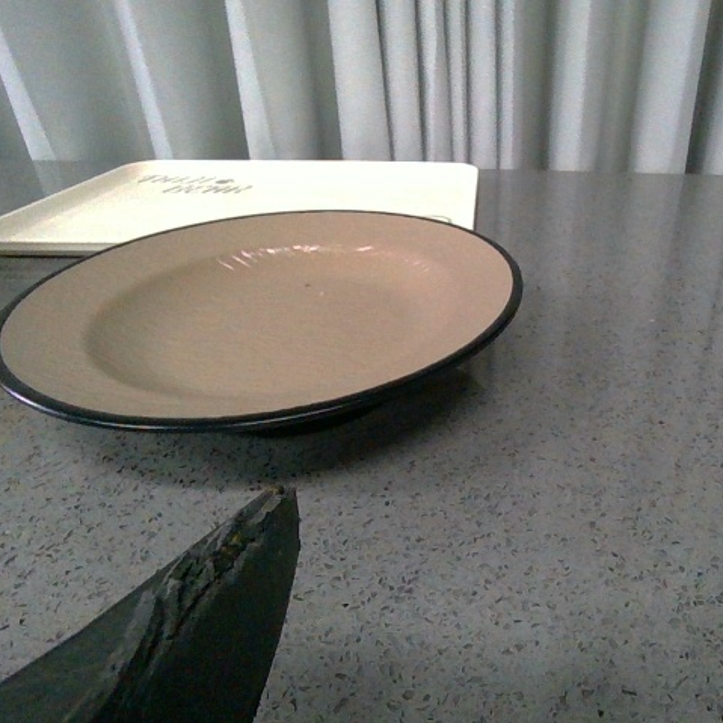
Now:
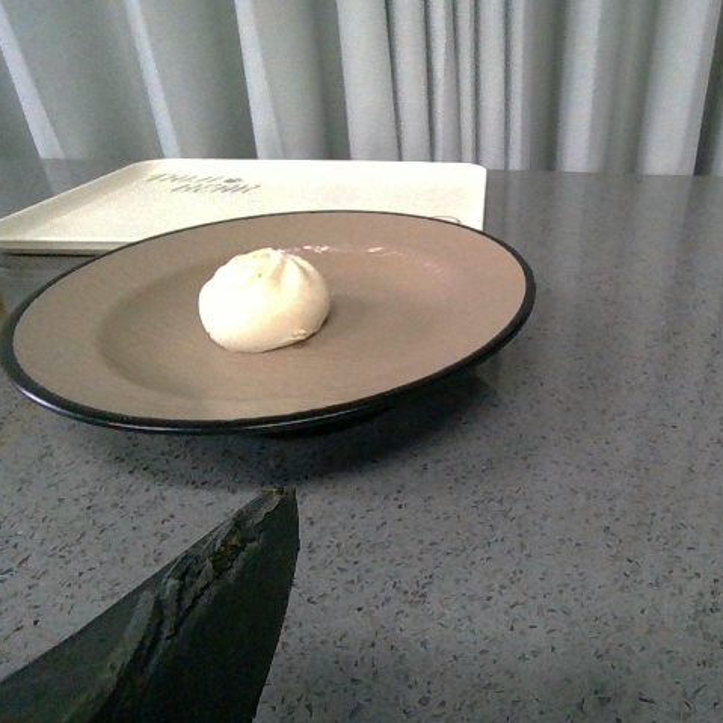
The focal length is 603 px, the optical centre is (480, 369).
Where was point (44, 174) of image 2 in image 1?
[35, 175]
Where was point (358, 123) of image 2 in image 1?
[350, 124]
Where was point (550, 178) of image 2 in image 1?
[541, 177]
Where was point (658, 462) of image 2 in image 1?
[645, 458]
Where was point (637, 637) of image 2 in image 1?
[621, 630]
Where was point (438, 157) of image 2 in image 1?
[430, 157]
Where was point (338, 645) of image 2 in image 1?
[324, 640]
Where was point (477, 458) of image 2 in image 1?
[465, 454]
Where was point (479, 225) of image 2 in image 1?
[470, 224]
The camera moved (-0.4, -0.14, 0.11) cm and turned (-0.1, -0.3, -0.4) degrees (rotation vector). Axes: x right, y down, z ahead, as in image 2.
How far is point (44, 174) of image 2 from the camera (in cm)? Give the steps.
Match in image 1: (35, 175)
Lens distortion: small
Without the rotation = (35, 175) rotated by (0.1, 0.3, 0.4) degrees = (41, 172)
Disparity in x = 41 - 44 = -3 px, too small to triangulate
Depth by eye ≈ 64.9 cm
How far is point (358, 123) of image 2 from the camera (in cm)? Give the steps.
Match in image 1: (350, 124)
Lens distortion: small
Without the rotation = (350, 124) rotated by (0.1, 0.3, 0.4) degrees = (355, 122)
Disparity in x = 355 - 358 = -3 px, too small to triangulate
Depth by eye ≈ 67.4 cm
